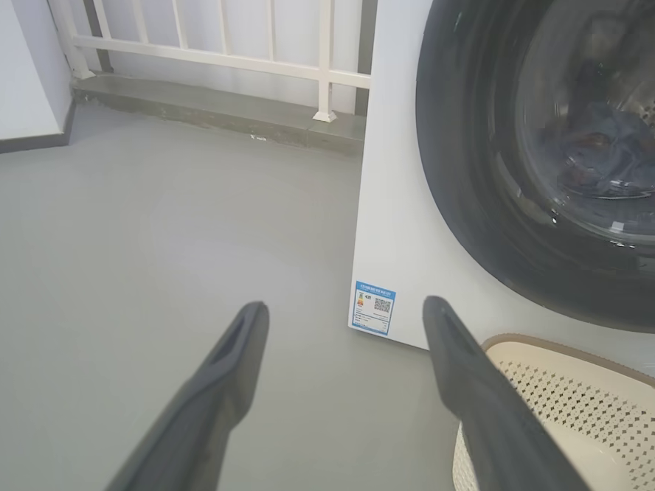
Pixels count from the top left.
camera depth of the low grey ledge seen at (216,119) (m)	1.403
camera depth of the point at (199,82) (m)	1.513
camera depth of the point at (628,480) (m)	0.436
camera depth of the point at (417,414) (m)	0.531
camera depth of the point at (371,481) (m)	0.454
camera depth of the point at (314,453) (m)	0.484
